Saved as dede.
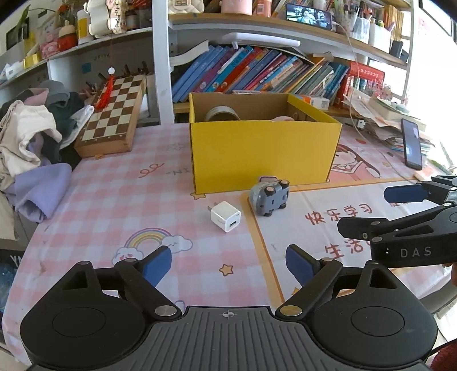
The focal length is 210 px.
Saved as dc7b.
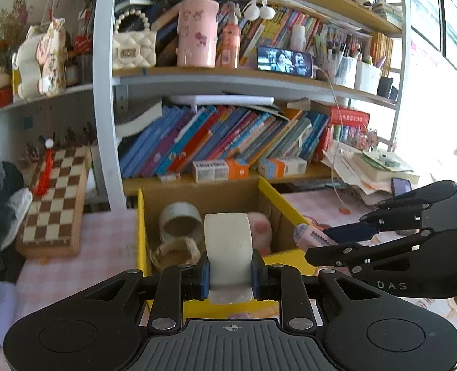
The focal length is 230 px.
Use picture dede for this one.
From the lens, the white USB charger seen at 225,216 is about 26.7 centimeters away.
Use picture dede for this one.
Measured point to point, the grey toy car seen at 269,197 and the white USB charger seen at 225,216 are 6.4 centimeters apart.
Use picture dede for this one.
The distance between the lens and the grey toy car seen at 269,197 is 28.1 centimeters.
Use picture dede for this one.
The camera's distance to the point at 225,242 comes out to 26.4 centimeters.
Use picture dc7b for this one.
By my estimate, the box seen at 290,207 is 36.4 centimeters from the camera.
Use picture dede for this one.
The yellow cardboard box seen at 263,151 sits 30.4 centimeters from the camera.
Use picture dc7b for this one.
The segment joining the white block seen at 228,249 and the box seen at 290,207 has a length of 25.8 centimeters.
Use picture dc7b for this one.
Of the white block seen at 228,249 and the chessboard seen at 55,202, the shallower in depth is the white block.
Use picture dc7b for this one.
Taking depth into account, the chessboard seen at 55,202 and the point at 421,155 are 155.2 centimeters apart.
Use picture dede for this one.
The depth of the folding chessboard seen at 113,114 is 44.5 centimeters.
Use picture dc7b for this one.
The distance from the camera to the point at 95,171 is 54.8 centimeters.
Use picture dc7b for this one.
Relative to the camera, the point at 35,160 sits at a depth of 54.3 centimeters.
